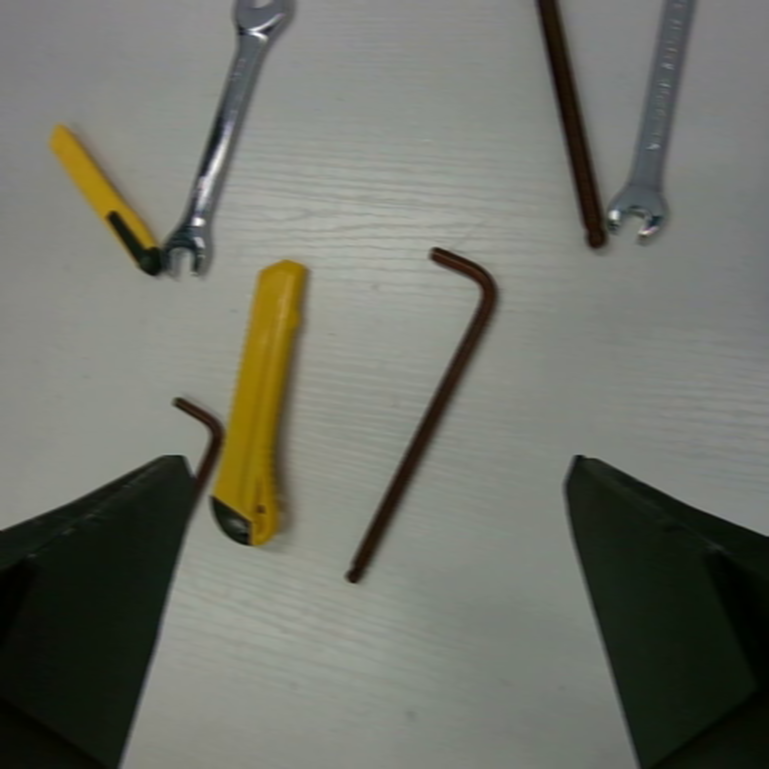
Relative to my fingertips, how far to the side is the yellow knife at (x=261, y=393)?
0.050 metres to the left

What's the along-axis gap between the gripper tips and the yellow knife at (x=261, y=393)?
approximately 0.096 metres

